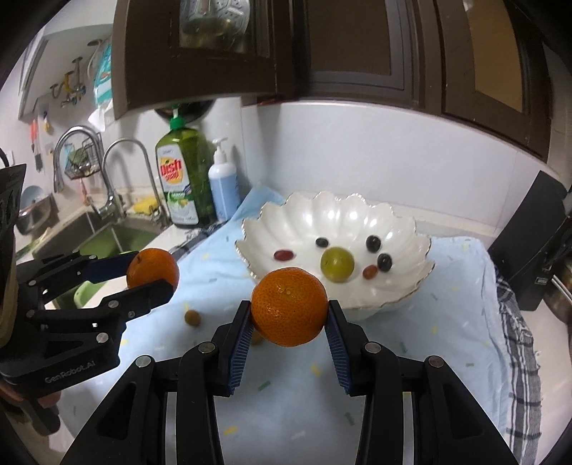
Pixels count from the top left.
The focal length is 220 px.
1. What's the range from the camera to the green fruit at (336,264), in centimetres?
28.6cm
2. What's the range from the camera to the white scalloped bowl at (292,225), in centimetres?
40.9cm
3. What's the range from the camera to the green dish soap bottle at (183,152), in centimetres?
36.6cm
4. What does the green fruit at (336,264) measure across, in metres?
0.047m
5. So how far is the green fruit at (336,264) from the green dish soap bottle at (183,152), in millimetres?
347mm
